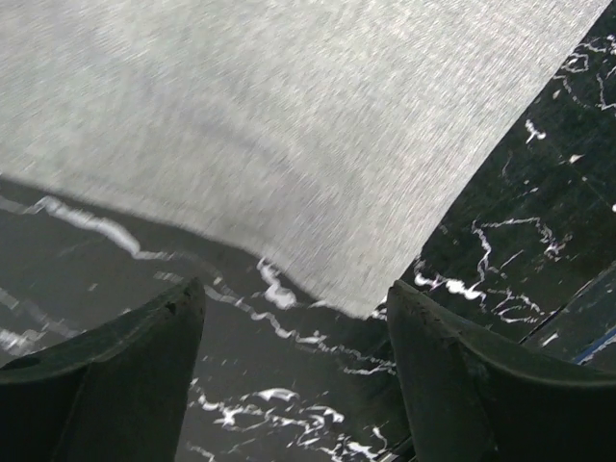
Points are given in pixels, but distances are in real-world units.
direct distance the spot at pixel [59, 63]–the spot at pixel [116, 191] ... 5.6 centimeters
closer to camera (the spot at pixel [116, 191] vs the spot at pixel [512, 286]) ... the spot at pixel [116, 191]
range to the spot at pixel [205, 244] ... 21.2 centimeters
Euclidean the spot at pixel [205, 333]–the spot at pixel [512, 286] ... 19.9 centimeters
